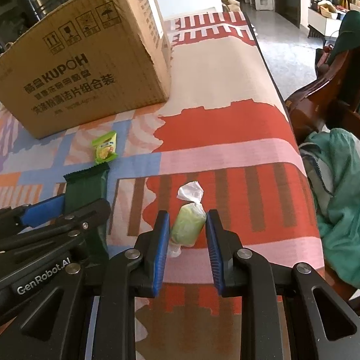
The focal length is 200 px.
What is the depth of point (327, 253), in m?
0.224
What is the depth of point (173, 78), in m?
0.248
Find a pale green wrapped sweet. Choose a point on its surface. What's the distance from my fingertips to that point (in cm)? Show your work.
Where the fingertips would meet: pixel (189, 216), depth ≈ 12.9 cm
Pale green wrapped sweet: pixel (187, 224), depth ≈ 11.4 cm
Ahead = object depth - fingertip depth = 11.4 - 12.9 = -1.5 cm
Right of the fingertips ≈ -0.1 cm
Down from the fingertips ≈ 0.0 cm
Distance = √(ahead² + right² + down²) = √((-1.5)² + (-0.1)² + 0.0²) = 1.5 cm
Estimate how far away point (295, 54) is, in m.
1.472
